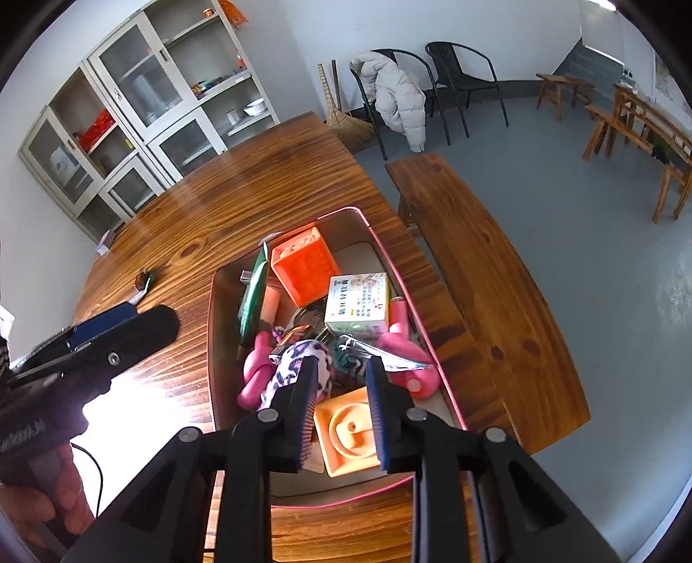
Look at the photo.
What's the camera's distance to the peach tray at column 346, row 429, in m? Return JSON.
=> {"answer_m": 0.157}
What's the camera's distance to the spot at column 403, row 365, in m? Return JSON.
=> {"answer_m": 0.181}
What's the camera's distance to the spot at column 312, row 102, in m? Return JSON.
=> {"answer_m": 1.626}
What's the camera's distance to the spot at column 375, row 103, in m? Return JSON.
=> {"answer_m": 1.374}
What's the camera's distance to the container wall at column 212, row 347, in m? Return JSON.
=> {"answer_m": 0.225}
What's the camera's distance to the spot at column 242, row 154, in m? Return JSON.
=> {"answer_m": 0.607}
